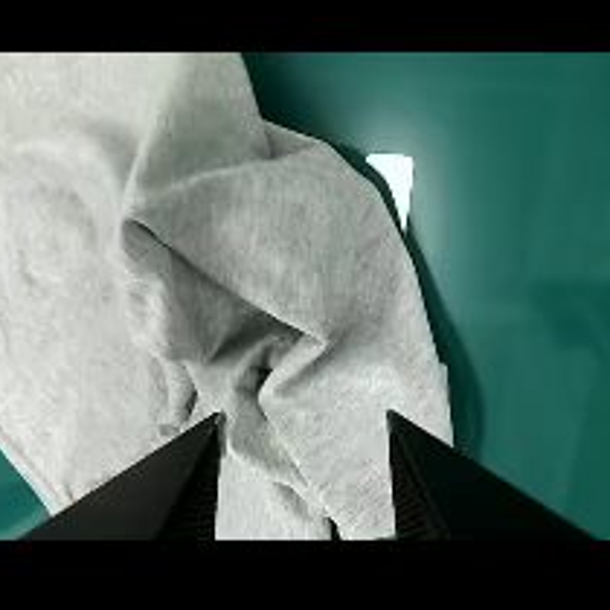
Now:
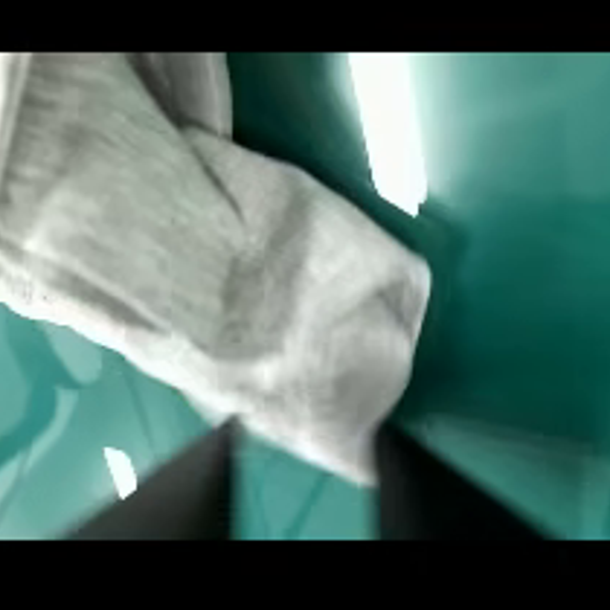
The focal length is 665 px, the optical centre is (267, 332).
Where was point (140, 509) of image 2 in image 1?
on the gripper
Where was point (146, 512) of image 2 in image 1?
on the gripper
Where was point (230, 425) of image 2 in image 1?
on the gripper
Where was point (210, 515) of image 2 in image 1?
on the gripper
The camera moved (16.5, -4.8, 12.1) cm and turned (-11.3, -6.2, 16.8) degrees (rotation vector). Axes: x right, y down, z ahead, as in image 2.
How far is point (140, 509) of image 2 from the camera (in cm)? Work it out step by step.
Match in image 1: it moves with the camera, so can't triangulate
Estimated depth ~ 11.4 cm
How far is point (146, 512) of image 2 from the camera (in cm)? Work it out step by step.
Match in image 1: it moves with the camera, so can't triangulate
Estimated depth ~ 11.3 cm
